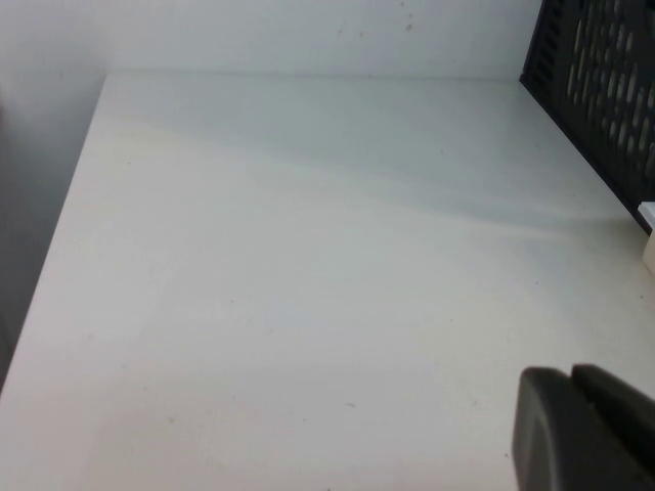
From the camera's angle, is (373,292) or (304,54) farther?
(304,54)

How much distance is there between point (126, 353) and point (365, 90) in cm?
45.2

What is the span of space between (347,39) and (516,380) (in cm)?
47.7

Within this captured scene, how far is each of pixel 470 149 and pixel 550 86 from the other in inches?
7.08

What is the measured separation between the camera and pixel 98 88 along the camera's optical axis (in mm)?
698

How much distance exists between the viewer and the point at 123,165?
53.1 cm

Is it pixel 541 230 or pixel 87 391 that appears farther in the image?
pixel 541 230

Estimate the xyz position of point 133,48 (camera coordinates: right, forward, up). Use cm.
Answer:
(-21.4, 67.8, 21.9)

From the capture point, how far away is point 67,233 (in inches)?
17.58

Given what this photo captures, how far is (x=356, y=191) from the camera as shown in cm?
52.6

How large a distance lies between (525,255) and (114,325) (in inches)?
11.84

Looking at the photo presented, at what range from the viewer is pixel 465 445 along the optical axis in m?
0.327

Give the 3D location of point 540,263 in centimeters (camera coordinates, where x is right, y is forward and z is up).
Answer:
(16.0, 46.6, -1.2)

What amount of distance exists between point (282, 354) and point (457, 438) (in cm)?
11.0

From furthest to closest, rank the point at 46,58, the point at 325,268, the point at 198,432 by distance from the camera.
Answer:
the point at 46,58 → the point at 325,268 → the point at 198,432

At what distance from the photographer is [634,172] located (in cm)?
55.5

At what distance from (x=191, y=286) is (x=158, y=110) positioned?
27.8 centimetres

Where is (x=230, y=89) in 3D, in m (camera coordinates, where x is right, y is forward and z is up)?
(-0.108, 0.675, 0.174)

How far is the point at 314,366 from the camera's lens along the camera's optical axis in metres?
0.361

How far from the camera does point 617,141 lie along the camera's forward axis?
0.579 m

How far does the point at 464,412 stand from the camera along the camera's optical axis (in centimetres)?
34.4

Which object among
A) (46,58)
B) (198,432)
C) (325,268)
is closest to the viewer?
(198,432)
